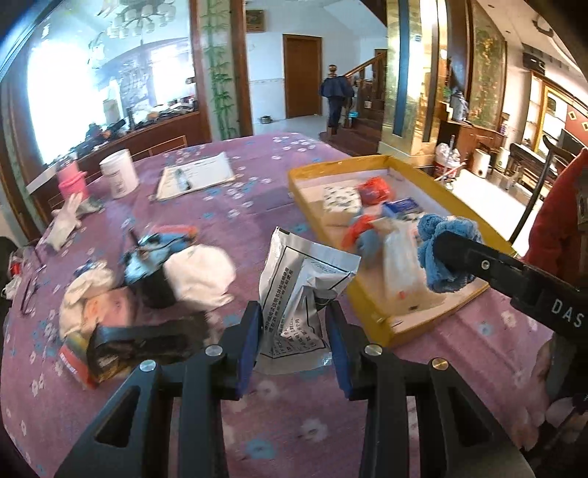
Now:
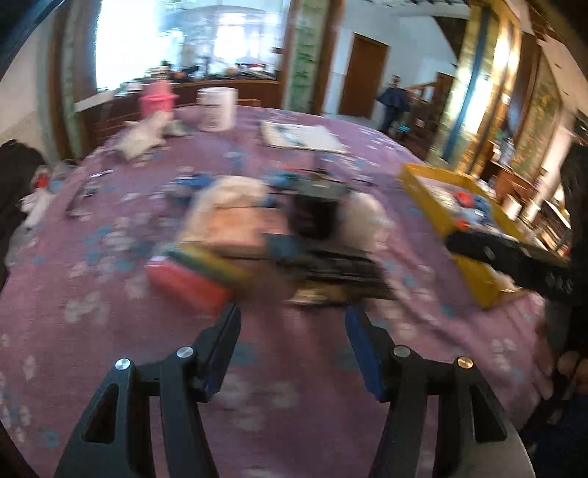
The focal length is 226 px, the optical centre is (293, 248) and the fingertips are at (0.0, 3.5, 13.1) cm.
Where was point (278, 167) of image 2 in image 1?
[152, 230]
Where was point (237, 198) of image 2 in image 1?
[87, 291]
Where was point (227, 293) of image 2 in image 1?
[91, 371]
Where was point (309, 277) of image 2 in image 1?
[118, 358]
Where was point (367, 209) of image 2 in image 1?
[181, 270]
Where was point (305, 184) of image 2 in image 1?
[132, 261]
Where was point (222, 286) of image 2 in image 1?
[87, 366]
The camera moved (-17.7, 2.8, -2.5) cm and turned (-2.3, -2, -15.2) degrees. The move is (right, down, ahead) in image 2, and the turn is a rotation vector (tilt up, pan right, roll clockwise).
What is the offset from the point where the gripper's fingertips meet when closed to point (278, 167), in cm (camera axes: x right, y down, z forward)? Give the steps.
Match in image 1: (152, 230)
Lens distortion: too large to triangulate
Depth by eye ≈ 33.2 cm
Right of the camera ≈ -2.3 cm
Down from the camera ≈ -12.4 cm
From the fingertips = (right, down, depth) - fingertips = (-2.3, -12.4, 33.2) - (0.0, 3.5, 13.1) = (-2.3, -15.9, 20.1) cm
Would the fingertips close on that exact spot? no
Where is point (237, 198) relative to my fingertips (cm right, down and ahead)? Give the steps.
Match in image 1: (87, 291)
Lens distortion: too large to triangulate
Depth by eye ≈ 21.1 cm
Right of the camera ≈ -5.4 cm
Down from the camera ≈ -4.8 cm
From the fingertips = (right, down, depth) - fingertips = (-5.4, -4.8, 21.1) - (0.0, 3.5, 13.1) = (-5.4, -8.3, 8.0) cm
Would the fingertips close on that exact spot? no
